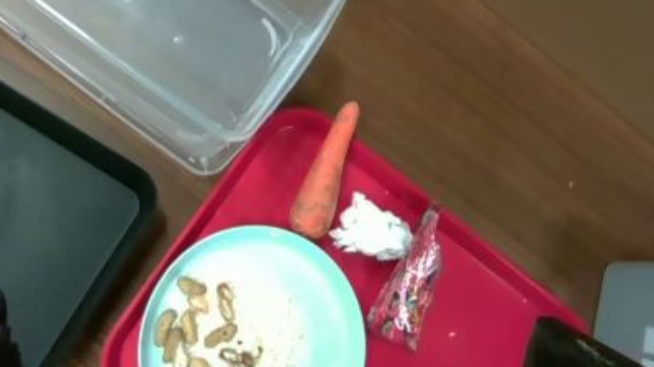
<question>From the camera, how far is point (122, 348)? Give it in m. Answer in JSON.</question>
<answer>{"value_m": 0.394}</answer>
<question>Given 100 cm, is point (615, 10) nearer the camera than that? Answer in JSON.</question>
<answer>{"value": true}</answer>
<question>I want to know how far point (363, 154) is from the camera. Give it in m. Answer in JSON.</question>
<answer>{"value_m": 0.510}</answer>
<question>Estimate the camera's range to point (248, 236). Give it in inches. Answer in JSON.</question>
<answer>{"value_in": 17.3}</answer>
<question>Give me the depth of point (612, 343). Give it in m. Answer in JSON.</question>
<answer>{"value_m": 0.568}</answer>
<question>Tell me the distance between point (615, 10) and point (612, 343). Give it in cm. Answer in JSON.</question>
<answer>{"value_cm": 34.1}</answer>
